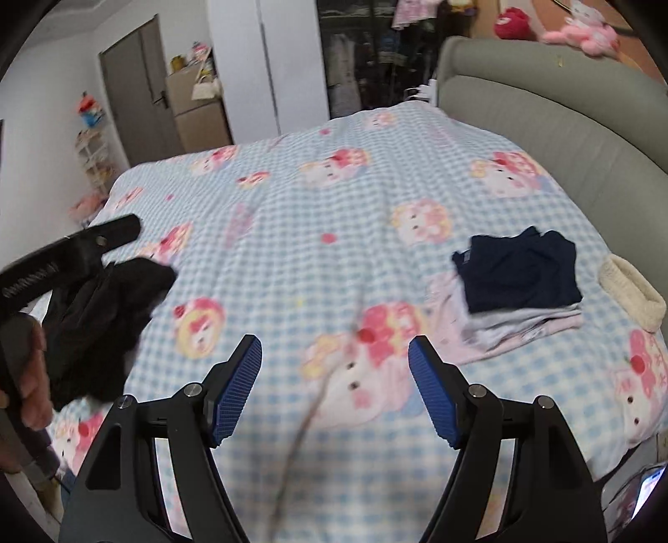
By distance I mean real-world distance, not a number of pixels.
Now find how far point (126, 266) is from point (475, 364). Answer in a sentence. I'd say 77.3cm.
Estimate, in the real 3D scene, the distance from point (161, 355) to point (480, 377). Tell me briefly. Approximately 53.8cm.
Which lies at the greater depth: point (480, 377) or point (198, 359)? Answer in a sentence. My answer is point (198, 359).
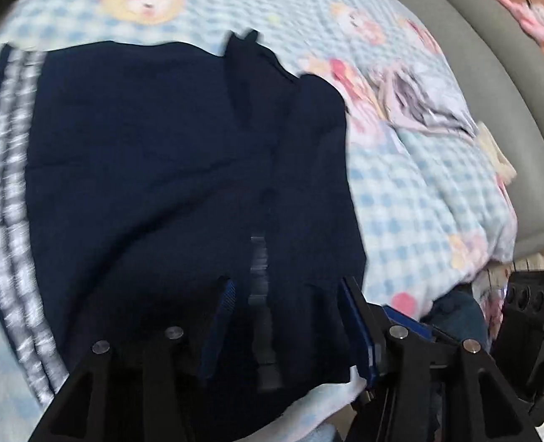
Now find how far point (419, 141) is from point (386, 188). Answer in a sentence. I'd say 18.7cm.
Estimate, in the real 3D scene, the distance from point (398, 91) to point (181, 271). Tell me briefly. Approximately 47.7cm.
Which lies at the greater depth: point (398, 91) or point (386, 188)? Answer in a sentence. My answer is point (398, 91).
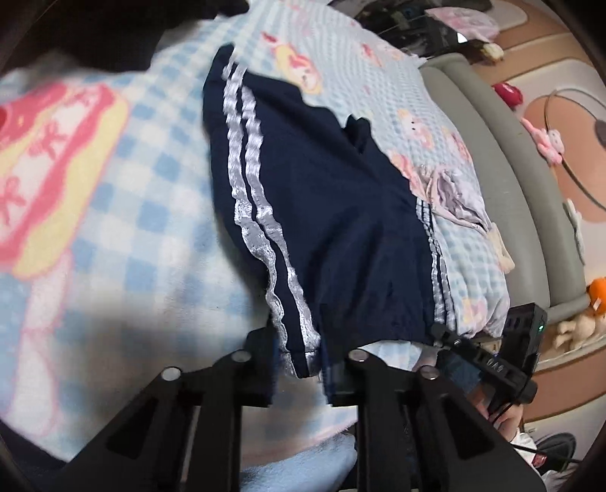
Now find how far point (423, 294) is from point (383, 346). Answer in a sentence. I'd say 10.5cm.
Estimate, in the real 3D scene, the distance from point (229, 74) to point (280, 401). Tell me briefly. Approximately 25.4cm.
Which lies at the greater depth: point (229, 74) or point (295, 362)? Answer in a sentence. My answer is point (229, 74).
